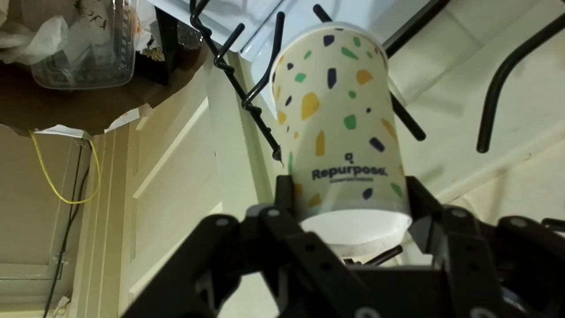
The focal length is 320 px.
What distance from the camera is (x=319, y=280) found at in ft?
0.266

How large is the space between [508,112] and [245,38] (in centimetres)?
31.8

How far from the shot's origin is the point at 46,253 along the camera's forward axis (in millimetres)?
1223

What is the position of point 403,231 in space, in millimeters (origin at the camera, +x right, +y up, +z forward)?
(55, -33, 151)

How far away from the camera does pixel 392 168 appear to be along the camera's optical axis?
0.486ft

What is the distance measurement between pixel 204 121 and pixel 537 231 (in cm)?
101.0

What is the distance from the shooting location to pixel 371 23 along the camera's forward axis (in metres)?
0.346

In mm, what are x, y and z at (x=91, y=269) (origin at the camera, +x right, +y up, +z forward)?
(-691, -391, 1157)

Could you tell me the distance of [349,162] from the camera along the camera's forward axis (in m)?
0.143

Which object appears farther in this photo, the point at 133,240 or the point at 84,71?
the point at 133,240

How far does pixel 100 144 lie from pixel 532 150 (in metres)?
1.736

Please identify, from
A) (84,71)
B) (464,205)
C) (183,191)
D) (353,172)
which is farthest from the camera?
(183,191)

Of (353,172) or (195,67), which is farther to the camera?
(195,67)

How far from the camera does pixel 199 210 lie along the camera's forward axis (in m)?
0.886

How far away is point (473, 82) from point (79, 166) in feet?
5.555

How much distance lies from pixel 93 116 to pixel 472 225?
608 mm

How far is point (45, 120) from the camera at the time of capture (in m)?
0.516

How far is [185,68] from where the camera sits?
61.5 cm

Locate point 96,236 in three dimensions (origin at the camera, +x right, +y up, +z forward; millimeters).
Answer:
(-722, -293, 1244)

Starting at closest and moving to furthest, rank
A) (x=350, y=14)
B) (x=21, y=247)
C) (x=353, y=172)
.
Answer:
(x=353, y=172), (x=350, y=14), (x=21, y=247)

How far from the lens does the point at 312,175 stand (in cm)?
14.7

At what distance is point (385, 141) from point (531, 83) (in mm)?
176

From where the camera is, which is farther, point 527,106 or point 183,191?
point 183,191
